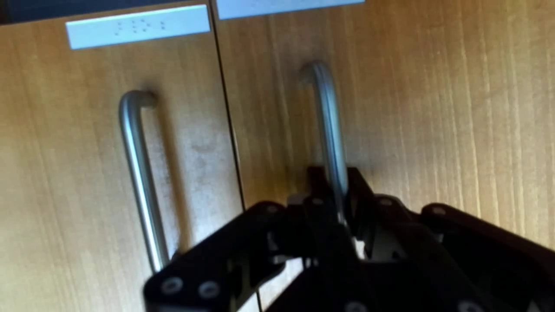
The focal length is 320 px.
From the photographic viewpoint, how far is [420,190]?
0.185m

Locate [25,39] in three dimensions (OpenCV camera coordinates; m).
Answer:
(-0.139, -0.064, 0.175)

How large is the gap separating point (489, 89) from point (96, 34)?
22.4 cm

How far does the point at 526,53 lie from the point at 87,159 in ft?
0.841

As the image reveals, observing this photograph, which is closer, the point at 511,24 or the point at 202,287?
the point at 202,287

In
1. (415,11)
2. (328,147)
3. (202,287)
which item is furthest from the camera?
(415,11)

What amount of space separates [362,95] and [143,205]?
128 mm

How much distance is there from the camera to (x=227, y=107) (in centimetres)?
18.5

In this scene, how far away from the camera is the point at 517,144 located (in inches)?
7.31

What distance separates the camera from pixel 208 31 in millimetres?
180

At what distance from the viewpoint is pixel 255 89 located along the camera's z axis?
179 millimetres

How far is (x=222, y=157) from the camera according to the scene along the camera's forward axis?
0.611ft

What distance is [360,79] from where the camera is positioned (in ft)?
0.584

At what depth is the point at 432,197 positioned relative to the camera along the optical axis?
186mm

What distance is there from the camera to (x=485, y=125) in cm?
18.3

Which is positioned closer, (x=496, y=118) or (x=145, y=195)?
(x=145, y=195)

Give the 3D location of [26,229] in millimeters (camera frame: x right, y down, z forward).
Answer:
(-144, 43, 183)

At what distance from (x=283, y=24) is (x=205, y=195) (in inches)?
4.20

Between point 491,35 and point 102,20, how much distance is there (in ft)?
0.713

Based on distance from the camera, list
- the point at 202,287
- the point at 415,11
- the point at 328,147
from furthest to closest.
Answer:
the point at 415,11, the point at 328,147, the point at 202,287

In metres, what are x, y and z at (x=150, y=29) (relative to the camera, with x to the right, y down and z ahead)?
(-0.072, -0.071, 0.179)

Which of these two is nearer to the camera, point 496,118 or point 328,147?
point 328,147

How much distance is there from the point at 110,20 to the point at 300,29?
0.349 feet
